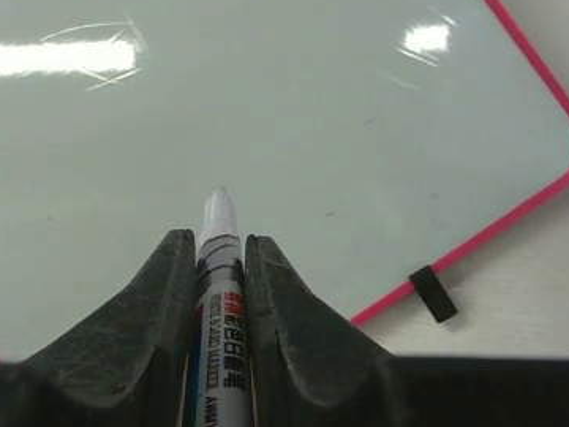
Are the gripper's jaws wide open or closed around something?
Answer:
Closed around something
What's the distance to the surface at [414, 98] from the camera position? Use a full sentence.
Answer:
The surface at [414, 98] sits 0.365 m from the camera.
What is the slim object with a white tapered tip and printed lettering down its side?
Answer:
It is a whiteboard marker.
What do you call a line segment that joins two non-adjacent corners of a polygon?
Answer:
It is called a diagonal.
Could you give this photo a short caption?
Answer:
Robot gripper holding a marker over a pink-edged board
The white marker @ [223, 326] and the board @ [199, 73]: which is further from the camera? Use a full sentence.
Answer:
In this photo, of the white marker @ [223, 326] and the board @ [199, 73], the more distant one is the board.
